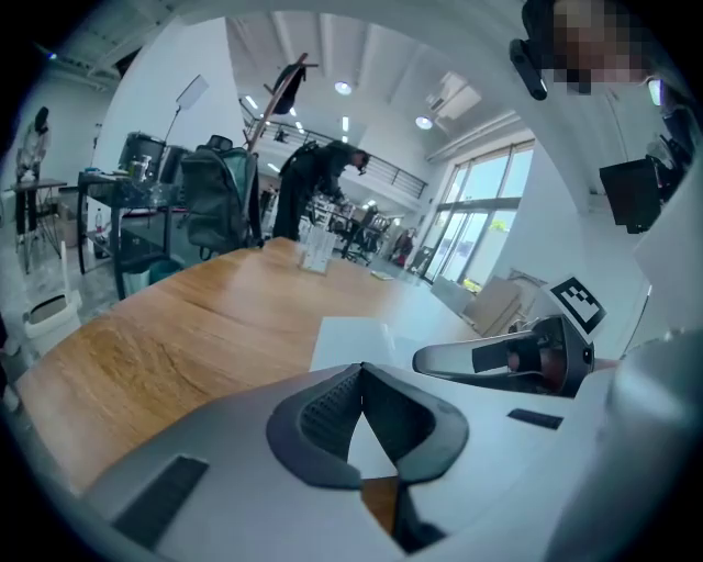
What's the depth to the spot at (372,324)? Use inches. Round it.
15 inches or so.
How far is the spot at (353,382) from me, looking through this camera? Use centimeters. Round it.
9 centimeters.
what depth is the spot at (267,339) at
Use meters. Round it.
0.22 meters or so.
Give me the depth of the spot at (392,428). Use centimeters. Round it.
About 7 centimeters.
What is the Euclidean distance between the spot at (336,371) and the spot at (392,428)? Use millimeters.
About 45 millimeters, straight-line.
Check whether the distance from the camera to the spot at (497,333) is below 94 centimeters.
No
